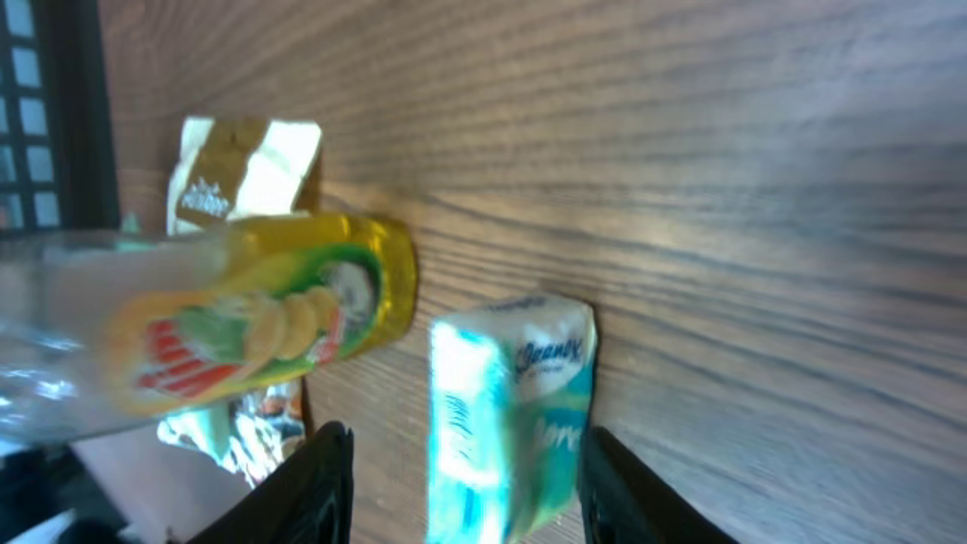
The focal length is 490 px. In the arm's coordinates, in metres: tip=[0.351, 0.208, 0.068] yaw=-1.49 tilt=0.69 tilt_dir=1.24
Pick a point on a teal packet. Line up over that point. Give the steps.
Teal packet: at (511, 348)
Spot straight below the gripper: (627, 346)
Offset right in the image ≈ -0.013 m
Offset up in the image ≈ 0.009 m
Image right, in the arm's axes = (cos(yaw), sin(yaw)) = (cos(-1.49), sin(-1.49)) = (0.081, -0.997)
Image up, in the arm's axes = (-sin(yaw), cos(yaw)) = (0.997, 0.081)
Move = offset right · image right + offset up · image up = -0.013 · (0.081, -0.997) + 0.009 · (0.997, 0.081) = (0.008, 0.014) m
Goal = tip + move = (0.351, 0.208) + (0.008, 0.014) = (0.359, 0.222) m
Length of the move = √(0.008² + 0.014²) = 0.016 m
Lined up before moving (within 0.02 m)? 0.016 < 0.02, so yes
